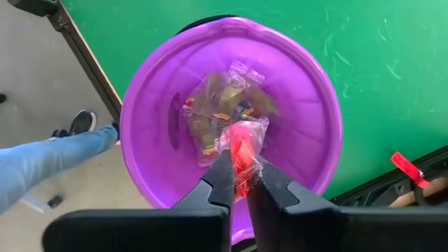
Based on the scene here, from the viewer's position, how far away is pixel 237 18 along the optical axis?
0.149m

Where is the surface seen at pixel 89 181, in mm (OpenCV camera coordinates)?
(-711, 302, 1209)

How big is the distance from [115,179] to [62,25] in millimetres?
1060

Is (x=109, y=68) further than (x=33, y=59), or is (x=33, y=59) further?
(x=33, y=59)

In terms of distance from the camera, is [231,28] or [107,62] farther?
[107,62]

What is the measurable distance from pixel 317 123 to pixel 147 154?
0.463 feet

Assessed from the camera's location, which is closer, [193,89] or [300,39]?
[193,89]

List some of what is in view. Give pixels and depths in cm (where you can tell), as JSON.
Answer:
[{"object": "red candy", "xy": [244, 142], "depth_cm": 10.9}, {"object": "shoe", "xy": [83, 122]}, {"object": "purple basket", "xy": [155, 140], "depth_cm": 20.3}]

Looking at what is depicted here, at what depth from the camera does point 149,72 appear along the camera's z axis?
0.166 metres

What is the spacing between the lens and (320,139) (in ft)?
0.589

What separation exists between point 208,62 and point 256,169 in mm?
153

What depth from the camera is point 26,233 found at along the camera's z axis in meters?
1.289

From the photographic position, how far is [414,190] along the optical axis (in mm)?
279

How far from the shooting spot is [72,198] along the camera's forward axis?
4.035ft

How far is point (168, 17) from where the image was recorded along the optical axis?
0.285 m

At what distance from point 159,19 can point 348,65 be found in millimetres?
244

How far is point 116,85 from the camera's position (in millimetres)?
305

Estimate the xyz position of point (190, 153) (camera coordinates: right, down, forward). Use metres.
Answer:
(-0.036, 0.031, 0.253)
